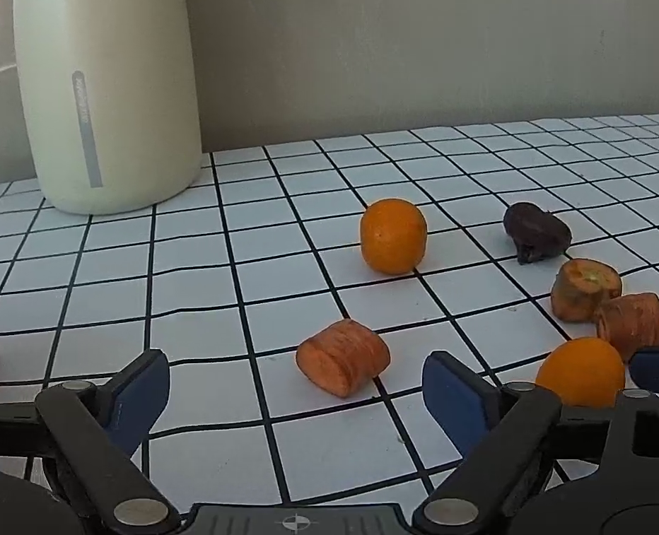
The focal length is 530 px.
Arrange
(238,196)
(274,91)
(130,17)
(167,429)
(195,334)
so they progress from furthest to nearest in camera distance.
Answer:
(274,91) → (238,196) → (130,17) → (195,334) → (167,429)

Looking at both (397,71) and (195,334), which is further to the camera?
(397,71)

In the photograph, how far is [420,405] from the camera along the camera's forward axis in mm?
201

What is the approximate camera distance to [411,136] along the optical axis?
483 millimetres

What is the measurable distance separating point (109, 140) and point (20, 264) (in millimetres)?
101

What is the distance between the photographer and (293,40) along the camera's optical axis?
457 millimetres

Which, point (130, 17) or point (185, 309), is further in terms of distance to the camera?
point (130, 17)

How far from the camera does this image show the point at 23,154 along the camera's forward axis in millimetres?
436

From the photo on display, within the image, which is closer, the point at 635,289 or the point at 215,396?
the point at 215,396

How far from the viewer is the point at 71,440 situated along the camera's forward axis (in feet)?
0.25

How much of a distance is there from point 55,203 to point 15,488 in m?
0.34

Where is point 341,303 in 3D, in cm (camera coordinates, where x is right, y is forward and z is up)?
(0.6, 26.3, -1.8)

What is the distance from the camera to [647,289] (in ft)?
0.85

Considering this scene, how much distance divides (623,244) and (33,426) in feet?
1.08

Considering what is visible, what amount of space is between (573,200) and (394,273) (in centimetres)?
17.7

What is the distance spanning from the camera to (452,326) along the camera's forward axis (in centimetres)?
24.4

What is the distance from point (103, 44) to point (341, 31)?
0.801 ft

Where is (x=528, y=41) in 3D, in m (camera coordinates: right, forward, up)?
(0.221, 0.512, 0.242)

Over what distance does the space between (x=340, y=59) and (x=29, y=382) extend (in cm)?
39.6

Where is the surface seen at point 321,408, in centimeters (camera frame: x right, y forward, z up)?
(-0.3, 20.1, -5.5)

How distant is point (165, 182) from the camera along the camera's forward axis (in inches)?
14.22

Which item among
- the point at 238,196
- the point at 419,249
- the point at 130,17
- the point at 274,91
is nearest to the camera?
the point at 419,249

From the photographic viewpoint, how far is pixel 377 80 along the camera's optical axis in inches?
19.49
